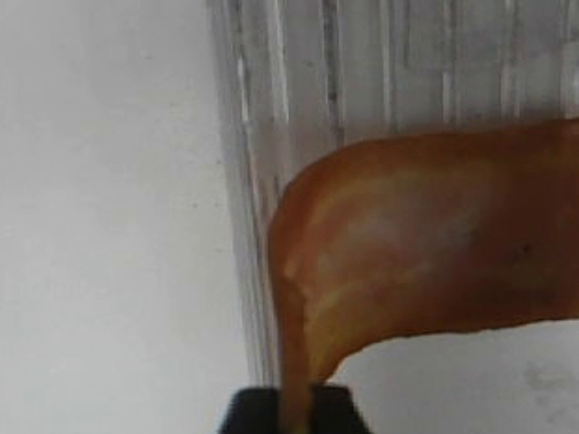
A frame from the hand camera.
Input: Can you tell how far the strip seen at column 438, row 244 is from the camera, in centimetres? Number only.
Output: 18.0
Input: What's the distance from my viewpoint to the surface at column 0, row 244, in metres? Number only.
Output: 0.184
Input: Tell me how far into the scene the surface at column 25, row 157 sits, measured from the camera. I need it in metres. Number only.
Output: 0.176
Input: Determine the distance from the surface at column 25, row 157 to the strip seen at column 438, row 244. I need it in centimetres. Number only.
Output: 8.2
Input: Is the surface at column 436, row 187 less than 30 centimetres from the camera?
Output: Yep
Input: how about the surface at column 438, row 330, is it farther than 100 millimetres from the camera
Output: Yep
